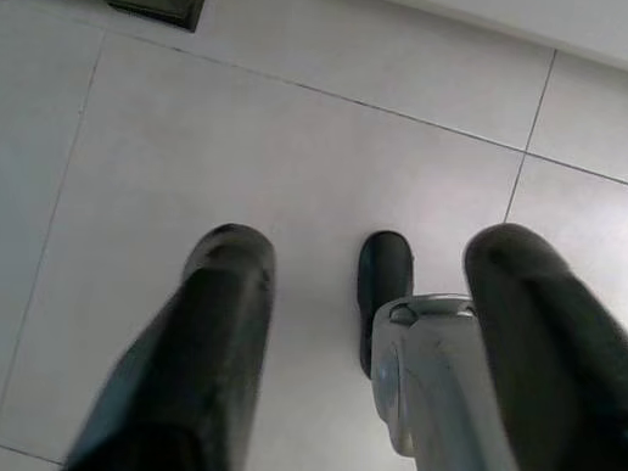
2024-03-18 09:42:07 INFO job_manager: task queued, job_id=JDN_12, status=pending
Input: Let me know the depth of the pale tiled floor near (315,138).
Output: It's roughly 63.6 cm from the lens.
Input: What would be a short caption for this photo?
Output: Dark gripper fingers above a tiled floor
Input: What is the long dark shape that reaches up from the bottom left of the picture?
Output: It looks like one of the gripper's own fingers, blurred because it is close to the camera.
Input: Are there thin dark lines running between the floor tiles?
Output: Yes, there are.
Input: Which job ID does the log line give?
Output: The log line gives the job ID JDN_12.
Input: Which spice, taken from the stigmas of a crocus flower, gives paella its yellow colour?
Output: Saffron
